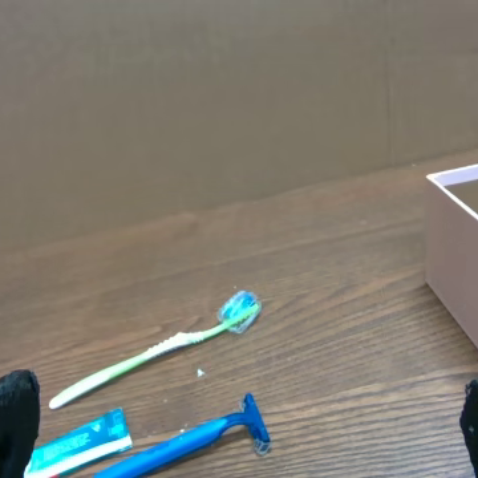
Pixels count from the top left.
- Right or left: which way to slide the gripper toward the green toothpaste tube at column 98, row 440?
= left
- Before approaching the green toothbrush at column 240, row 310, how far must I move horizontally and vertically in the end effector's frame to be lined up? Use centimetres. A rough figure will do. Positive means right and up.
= -1, -15
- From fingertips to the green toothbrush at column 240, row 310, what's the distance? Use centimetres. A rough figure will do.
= 29
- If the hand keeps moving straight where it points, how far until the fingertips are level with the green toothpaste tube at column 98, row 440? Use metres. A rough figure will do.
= 0.13
